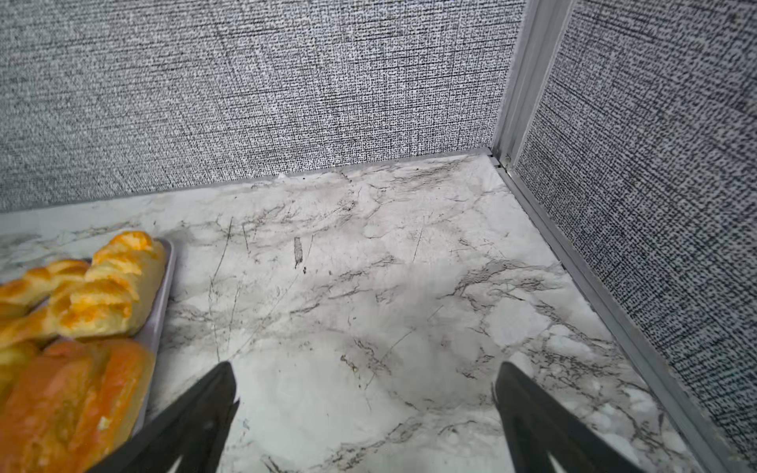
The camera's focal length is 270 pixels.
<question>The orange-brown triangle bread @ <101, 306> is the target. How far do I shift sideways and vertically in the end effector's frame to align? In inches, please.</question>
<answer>left: 9.5 / down: 3.2</answer>
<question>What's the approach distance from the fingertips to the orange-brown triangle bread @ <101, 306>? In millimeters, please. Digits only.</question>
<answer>126</answer>
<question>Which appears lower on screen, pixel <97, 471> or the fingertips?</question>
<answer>pixel <97, 471></answer>
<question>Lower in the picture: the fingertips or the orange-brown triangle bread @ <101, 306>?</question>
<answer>the fingertips</answer>
